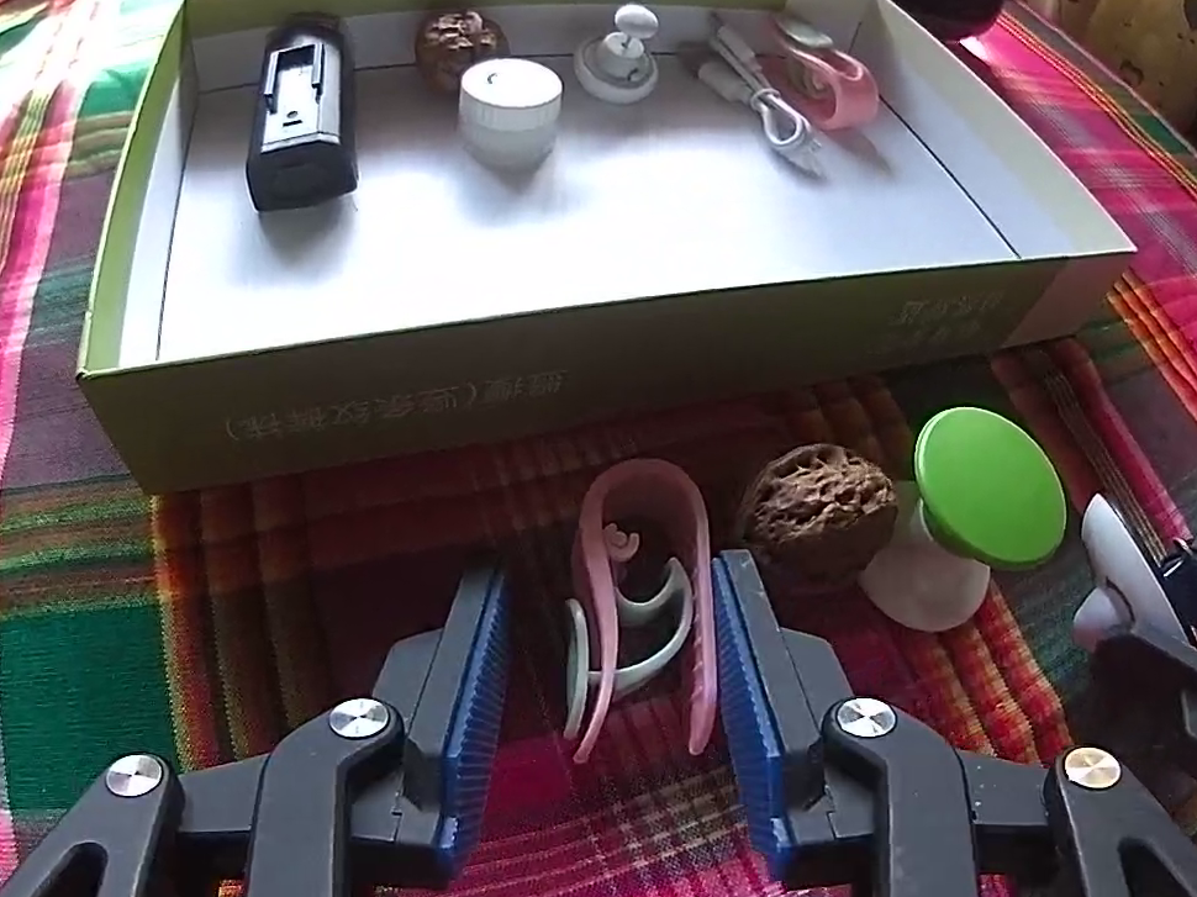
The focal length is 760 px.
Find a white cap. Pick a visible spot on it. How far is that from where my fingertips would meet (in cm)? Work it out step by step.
Where the fingertips would meet: at (608, 578), depth ≈ 13.1 cm
White cap: at (510, 100), depth ≈ 18.3 cm
Forward = object depth - fingertip depth = 18.3 - 13.1 = 5.2 cm
Right of the fingertips ≈ -2.5 cm
Down from the fingertips ≈ -10.6 cm
Total distance = sqrt(forward^2 + right^2 + down^2) = sqrt(5.2^2 + (-2.5)^2 + (-10.6)^2) = 12.1 cm
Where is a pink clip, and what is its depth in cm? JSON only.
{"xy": [832, 84], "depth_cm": 22.3}
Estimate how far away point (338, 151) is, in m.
0.165
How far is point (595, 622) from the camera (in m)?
0.118
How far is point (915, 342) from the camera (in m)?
0.162
